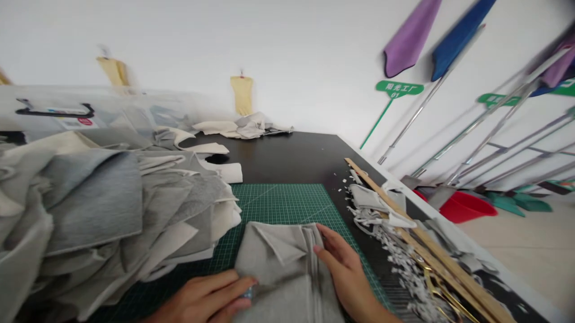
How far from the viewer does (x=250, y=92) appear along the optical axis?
87.5 centimetres

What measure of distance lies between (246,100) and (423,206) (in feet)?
3.65

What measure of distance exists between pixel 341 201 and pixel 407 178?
1.30 m

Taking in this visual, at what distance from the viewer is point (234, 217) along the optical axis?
0.973 ft

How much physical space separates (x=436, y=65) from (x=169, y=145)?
1.41 metres

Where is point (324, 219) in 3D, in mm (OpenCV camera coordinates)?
(104, 202, 356)

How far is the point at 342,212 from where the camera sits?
1.260 feet

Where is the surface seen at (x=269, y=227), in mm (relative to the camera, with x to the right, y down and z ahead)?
(-32, 192, 299)

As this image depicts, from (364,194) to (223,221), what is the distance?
40.6 cm

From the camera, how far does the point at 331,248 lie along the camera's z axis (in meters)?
0.27

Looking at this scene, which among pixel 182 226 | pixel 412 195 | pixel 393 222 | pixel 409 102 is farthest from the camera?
pixel 409 102

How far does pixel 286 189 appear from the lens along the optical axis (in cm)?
44.7

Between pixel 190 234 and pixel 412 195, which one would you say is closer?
pixel 190 234

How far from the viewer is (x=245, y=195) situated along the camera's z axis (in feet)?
1.33

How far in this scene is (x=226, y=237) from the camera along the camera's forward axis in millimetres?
290

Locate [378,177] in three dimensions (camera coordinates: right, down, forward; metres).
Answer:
(0.388, 0.094, 0.572)

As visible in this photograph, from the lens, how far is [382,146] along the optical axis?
3.863 feet

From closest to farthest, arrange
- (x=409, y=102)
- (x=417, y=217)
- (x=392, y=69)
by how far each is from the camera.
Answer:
1. (x=417, y=217)
2. (x=392, y=69)
3. (x=409, y=102)

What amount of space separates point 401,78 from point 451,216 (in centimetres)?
192.5

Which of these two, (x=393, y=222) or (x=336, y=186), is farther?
(x=336, y=186)

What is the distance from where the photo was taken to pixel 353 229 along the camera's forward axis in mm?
347

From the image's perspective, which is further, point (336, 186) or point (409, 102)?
point (409, 102)

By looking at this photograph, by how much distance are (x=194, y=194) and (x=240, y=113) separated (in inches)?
38.11
